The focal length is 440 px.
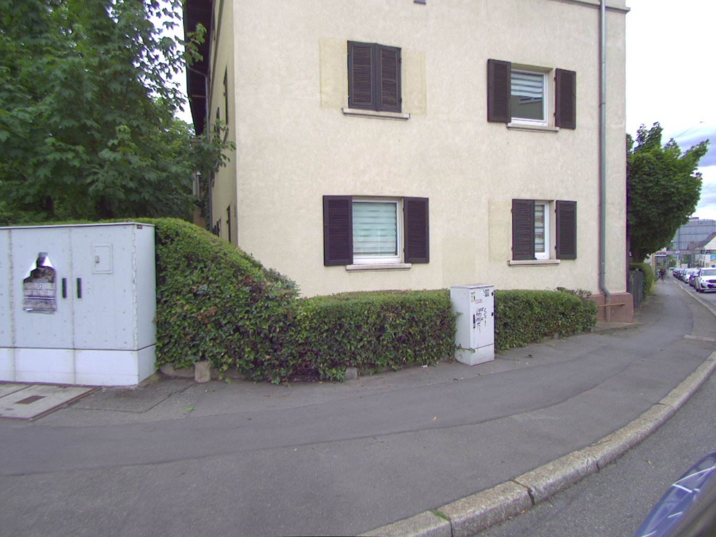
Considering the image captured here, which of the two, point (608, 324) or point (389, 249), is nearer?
point (389, 249)

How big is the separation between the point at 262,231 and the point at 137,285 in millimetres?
3630

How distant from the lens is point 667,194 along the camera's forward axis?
46.2 ft

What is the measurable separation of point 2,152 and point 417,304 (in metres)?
5.43

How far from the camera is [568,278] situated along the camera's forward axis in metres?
10.6

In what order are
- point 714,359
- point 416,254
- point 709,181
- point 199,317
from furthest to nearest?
point 709,181, point 416,254, point 714,359, point 199,317

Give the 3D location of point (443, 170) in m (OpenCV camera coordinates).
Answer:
(1.76, -1.95, 9.32)

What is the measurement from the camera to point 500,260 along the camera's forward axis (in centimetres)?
994

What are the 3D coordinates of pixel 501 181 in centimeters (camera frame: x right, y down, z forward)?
(312, -182, 991)

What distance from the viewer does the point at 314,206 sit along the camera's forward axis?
27.6 ft

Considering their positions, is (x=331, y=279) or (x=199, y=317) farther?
(x=331, y=279)

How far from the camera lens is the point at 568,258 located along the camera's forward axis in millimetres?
10609

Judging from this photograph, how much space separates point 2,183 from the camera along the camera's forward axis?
239 inches

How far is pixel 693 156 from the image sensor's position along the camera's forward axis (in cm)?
1417

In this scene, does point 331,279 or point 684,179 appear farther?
point 684,179

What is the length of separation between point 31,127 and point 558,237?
1009cm

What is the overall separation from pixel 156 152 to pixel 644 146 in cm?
1608

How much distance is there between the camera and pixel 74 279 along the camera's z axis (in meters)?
4.67

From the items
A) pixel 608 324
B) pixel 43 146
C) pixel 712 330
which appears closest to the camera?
pixel 43 146

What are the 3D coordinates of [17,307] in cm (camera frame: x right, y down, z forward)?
(-382, 42, 475)

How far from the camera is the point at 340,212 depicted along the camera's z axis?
8496mm

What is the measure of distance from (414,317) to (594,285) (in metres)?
7.17

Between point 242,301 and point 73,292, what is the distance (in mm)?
1879
